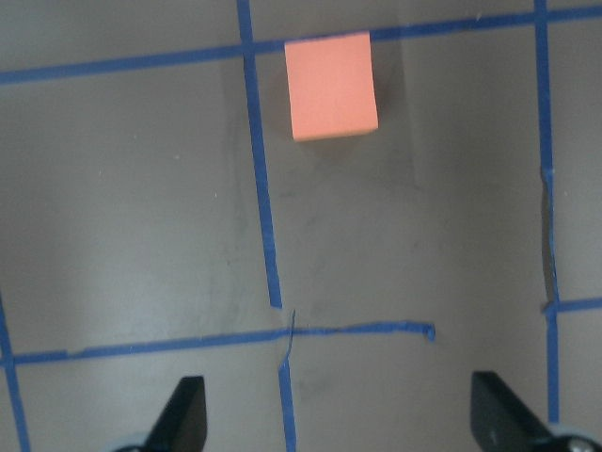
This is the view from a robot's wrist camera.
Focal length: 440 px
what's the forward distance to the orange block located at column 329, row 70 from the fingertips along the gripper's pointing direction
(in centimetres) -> Approx. 15.8 cm.
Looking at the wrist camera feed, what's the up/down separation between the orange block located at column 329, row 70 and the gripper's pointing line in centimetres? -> Up: 15.1 cm.
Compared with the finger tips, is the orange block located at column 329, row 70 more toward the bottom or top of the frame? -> Top.
